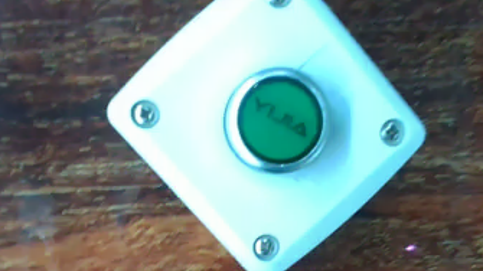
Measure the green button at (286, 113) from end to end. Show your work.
Physical size ~ 2.4 cm
Endpoints: (249, 151), (310, 90)
Apparent size = sqrt((310 - 249)**2 + (151 - 90)**2) = 86 px
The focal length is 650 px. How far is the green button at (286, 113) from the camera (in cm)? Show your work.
Depth = focal length * physical size / apparent size = 650 * 2.4 / 86 = 18.1 cm
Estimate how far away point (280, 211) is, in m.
0.193
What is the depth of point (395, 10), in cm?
26.8
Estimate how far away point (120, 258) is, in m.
0.262
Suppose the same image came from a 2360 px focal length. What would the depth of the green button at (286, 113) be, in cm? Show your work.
Depth = focal length * physical size / apparent size = 2360 * 2.4 / 86 = 65.9 cm
